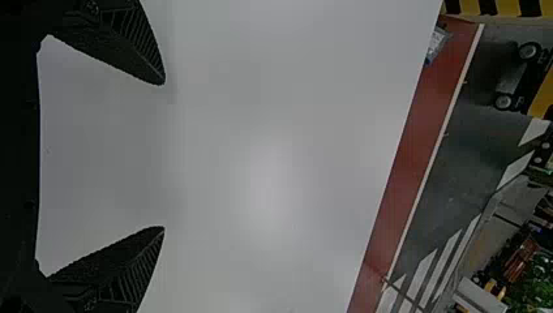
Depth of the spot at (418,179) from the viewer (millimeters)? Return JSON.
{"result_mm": 2799}
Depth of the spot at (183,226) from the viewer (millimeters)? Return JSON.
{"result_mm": 274}
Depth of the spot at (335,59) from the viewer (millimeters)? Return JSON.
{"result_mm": 309}
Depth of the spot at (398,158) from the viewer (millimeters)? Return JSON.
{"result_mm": 2352}
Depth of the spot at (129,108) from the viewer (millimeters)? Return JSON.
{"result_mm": 203}
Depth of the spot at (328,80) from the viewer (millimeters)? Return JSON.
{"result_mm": 315}
